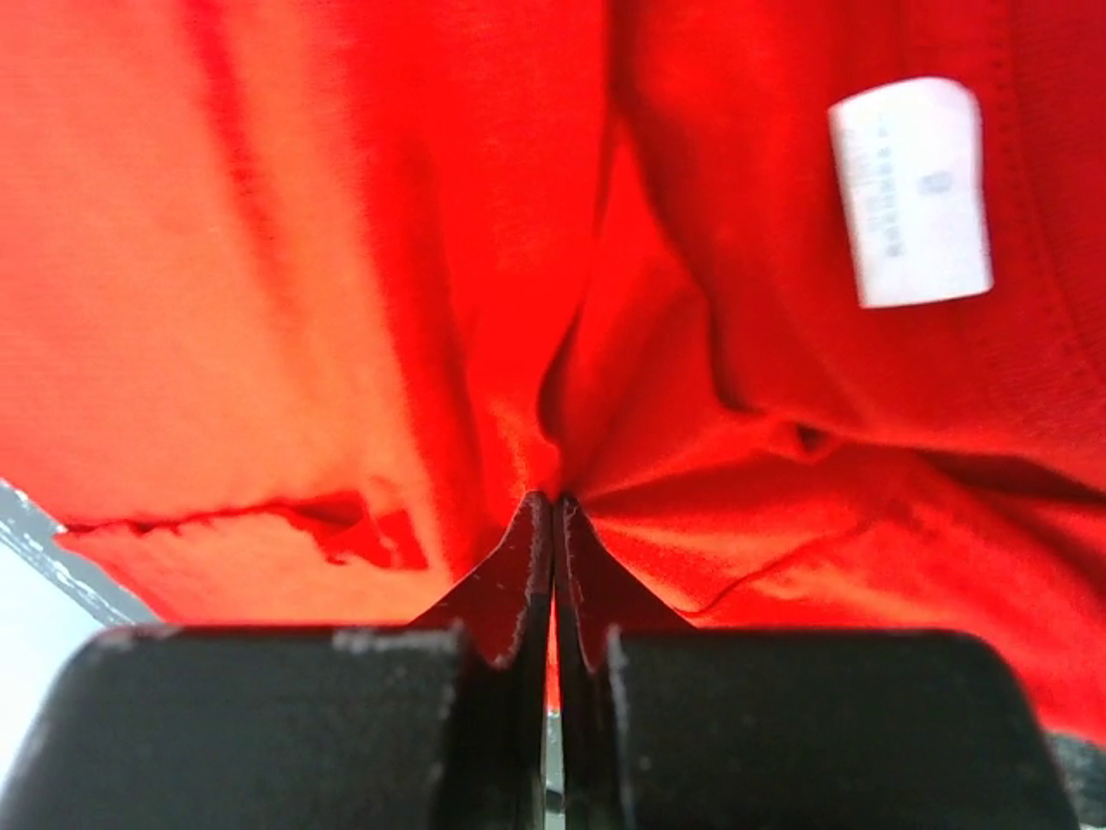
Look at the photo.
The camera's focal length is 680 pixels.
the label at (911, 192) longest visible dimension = 3 centimetres.
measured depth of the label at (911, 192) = 10 centimetres.
